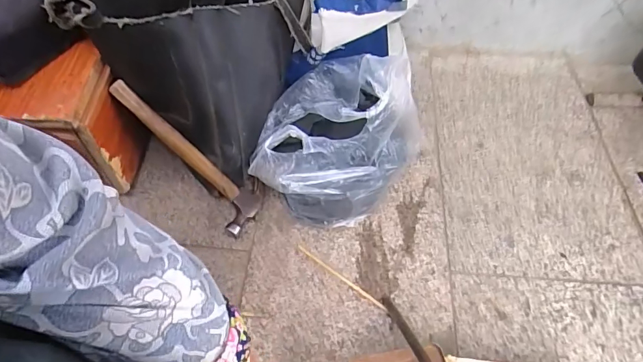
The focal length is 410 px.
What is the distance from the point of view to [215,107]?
61.3 centimetres

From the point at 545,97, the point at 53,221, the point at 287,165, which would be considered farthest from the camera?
the point at 545,97

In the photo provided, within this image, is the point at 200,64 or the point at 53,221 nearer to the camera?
the point at 53,221

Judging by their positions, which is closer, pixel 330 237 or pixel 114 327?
pixel 114 327

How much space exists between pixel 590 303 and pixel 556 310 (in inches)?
2.00

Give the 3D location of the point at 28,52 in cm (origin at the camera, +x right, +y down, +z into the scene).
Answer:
(-40.6, -17.8, 56.6)

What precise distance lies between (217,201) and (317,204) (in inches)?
7.32

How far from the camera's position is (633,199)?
2.166 feet

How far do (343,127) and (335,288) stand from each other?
0.24 meters

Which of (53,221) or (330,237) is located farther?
(330,237)

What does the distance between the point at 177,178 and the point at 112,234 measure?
490mm

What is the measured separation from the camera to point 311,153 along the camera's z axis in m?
0.60

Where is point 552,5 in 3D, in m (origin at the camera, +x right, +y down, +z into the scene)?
(0.446, -0.338, 0.787)

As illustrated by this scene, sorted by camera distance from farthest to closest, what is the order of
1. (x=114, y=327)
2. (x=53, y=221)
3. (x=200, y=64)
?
(x=200, y=64)
(x=114, y=327)
(x=53, y=221)

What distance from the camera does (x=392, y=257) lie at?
62.0 centimetres

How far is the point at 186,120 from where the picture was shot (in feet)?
2.06

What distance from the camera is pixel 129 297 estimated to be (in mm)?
237

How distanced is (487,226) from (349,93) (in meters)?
0.31

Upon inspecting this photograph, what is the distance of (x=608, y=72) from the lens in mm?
847

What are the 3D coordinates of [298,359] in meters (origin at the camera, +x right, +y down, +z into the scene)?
(-0.030, 0.232, 0.531)

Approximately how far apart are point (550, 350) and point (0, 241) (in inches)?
23.40

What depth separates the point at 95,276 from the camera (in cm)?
21.4

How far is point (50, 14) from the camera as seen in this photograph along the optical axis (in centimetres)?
52.5
